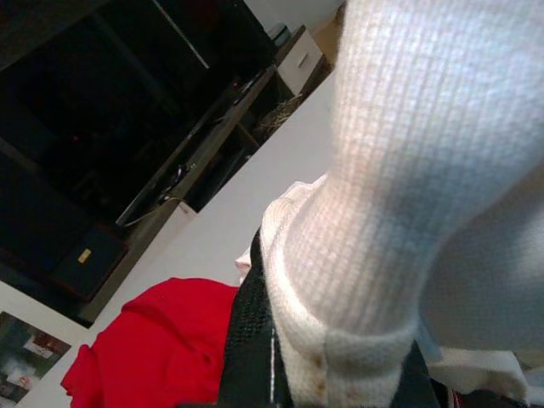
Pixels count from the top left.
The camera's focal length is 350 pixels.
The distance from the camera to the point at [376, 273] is 5 centimeters.
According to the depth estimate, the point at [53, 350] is 105 centimeters from the camera.
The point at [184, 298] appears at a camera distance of 48 centimeters.
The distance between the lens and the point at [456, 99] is 6 centimeters.
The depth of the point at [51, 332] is 102 centimeters.
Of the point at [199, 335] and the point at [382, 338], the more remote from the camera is the point at [199, 335].
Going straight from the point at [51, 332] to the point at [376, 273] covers 123 centimeters.
